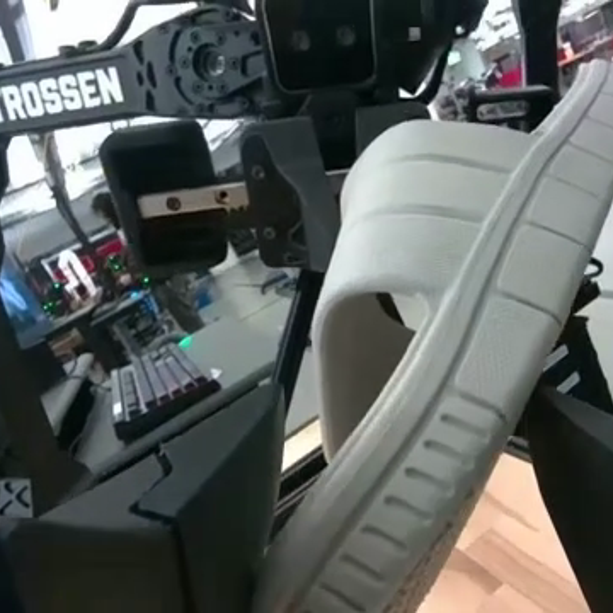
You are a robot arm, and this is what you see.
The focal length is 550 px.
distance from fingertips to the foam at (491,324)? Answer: 31 millimeters
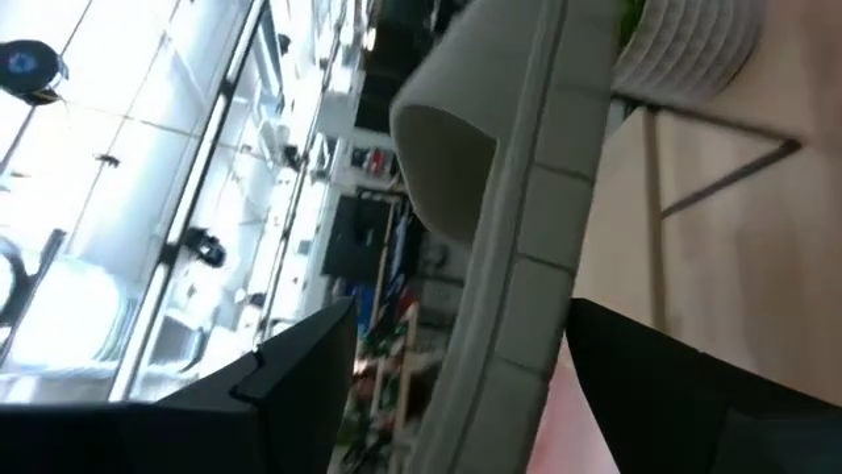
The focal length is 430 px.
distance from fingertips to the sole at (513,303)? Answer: 21 millimeters
